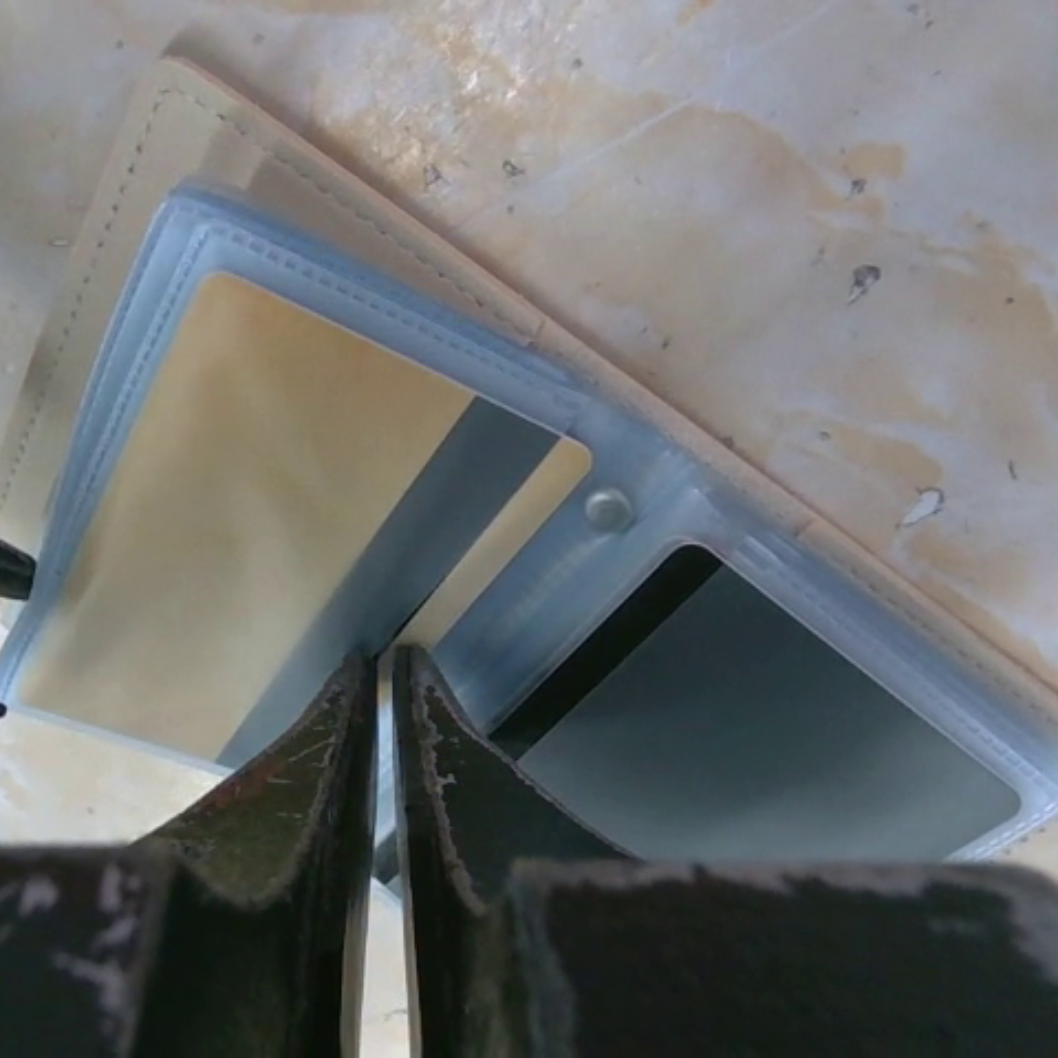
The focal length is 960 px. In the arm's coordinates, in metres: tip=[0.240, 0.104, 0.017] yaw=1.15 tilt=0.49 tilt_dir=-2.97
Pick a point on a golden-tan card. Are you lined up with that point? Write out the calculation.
Golden-tan card: at (247, 508)
Spot straight below the gripper: (398, 643)
Offset right in the image ≈ -0.020 m
Offset up in the image ≈ 0.027 m
Image right, in the arm's axes = (cos(yaw), sin(yaw)) = (cos(1.15), sin(1.15)) = (0.408, 0.913)
Image up, in the arm's axes = (-sin(yaw), cos(yaw)) = (-0.913, 0.408)
Move = offset right × image right + offset up × image up = -0.020 × (0.408, 0.913) + 0.027 × (-0.913, 0.408) = (-0.033, -0.007) m
Goal = tip + move = (0.240, 0.104) + (-0.033, -0.007) = (0.207, 0.097) m
Distance to move = √((-0.033)² + (-0.007)²) = 0.034 m
Lined up (within 0.02 m)? 0.034 ≥ 0.02, so no
